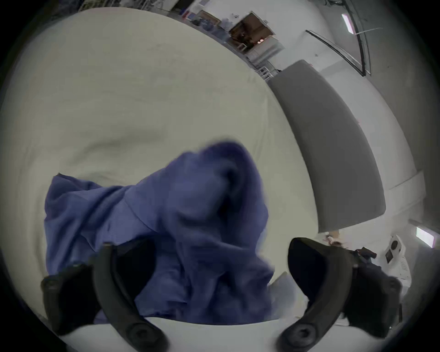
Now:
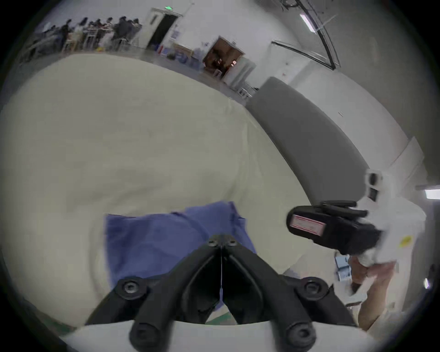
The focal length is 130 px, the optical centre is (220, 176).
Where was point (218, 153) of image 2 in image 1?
[234, 116]
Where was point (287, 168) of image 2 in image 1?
[300, 156]
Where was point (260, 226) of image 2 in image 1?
[268, 217]
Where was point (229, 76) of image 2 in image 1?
[253, 53]
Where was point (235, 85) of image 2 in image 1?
[257, 62]
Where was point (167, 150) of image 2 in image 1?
[169, 97]
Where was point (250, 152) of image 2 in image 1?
[268, 127]
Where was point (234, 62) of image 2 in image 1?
[261, 40]
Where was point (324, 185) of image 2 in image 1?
[334, 186]
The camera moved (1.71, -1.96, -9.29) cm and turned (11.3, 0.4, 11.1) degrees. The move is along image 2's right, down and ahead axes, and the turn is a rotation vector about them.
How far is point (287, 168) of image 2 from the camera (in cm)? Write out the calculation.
In image 1: (300, 156)
Lens distortion: too large to triangulate
Depth ~ 85.7 cm
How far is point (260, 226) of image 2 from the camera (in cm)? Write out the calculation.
In image 1: (268, 217)
Lens distortion: too large to triangulate
Depth ~ 36.0 cm
